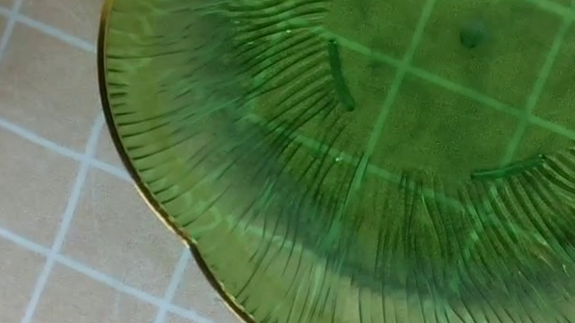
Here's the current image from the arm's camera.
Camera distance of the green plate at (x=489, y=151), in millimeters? 307
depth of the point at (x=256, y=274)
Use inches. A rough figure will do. 11
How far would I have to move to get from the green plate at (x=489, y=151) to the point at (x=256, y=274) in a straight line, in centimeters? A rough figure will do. 10
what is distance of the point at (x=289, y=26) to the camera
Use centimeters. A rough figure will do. 32
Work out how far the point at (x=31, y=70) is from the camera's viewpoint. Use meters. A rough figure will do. 0.34
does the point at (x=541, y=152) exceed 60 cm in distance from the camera No.
